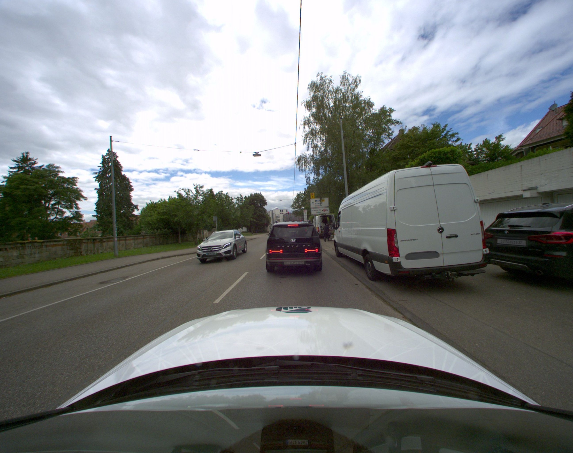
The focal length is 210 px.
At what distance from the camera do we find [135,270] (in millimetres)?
10121

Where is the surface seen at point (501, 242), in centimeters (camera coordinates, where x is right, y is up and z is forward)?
(470, -39, 478)

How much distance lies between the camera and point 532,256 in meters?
4.18

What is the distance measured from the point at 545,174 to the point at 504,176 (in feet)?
4.96

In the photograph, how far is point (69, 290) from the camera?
6.80m

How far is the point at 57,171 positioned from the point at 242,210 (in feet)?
109

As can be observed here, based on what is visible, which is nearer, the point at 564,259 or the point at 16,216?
the point at 564,259

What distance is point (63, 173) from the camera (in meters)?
39.0

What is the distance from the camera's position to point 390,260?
14.5 ft

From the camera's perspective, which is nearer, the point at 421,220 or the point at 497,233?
the point at 421,220

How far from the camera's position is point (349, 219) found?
24.2 ft

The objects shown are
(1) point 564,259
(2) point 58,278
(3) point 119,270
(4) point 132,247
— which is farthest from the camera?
(4) point 132,247

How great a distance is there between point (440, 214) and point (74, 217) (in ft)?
196

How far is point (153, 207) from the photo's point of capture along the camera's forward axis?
30.0 m

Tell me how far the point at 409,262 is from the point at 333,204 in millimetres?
20943

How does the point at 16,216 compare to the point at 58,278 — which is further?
the point at 16,216

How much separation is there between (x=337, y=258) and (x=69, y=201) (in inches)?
2066

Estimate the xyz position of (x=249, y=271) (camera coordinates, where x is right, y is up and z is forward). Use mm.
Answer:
(-1432, -1581, 7492)

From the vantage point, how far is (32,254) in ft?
41.1

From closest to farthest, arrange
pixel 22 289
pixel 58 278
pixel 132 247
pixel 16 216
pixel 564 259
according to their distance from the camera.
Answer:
pixel 564 259, pixel 22 289, pixel 58 278, pixel 132 247, pixel 16 216

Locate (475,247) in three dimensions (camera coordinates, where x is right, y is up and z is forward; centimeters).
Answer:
(374, -45, 433)

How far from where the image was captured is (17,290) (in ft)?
22.2

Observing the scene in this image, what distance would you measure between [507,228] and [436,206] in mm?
1774
